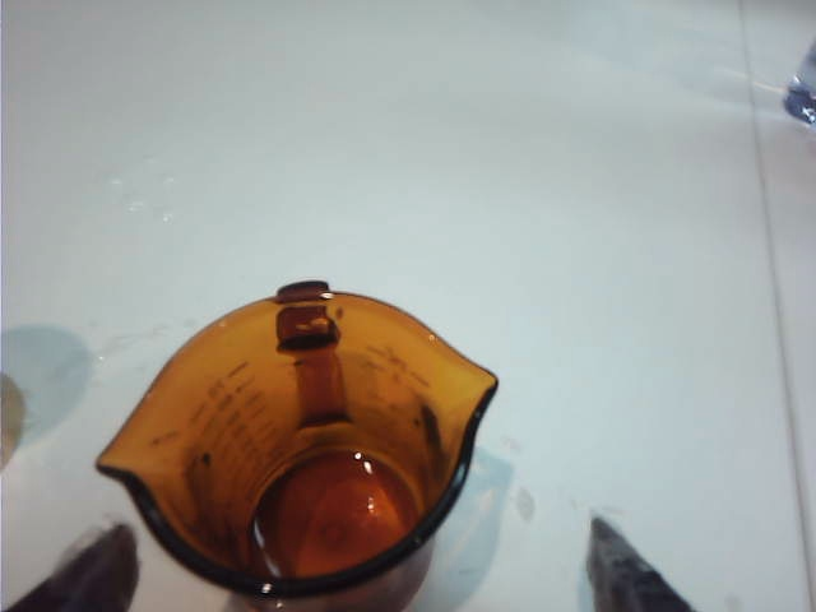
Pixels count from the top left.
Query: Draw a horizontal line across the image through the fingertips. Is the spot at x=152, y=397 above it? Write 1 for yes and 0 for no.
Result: 1.
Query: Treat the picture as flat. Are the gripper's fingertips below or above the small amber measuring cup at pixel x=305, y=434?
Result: The gripper's fingertips appear below the small amber measuring cup at pixel x=305, y=434 in the picture.
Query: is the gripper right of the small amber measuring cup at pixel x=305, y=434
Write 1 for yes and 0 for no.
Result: 1
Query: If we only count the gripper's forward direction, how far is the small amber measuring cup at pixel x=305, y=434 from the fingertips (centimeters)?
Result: Around 4.8 cm forward.
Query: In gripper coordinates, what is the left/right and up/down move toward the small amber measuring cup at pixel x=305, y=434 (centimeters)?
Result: You'd move 2.1 cm left and 2.6 cm down.
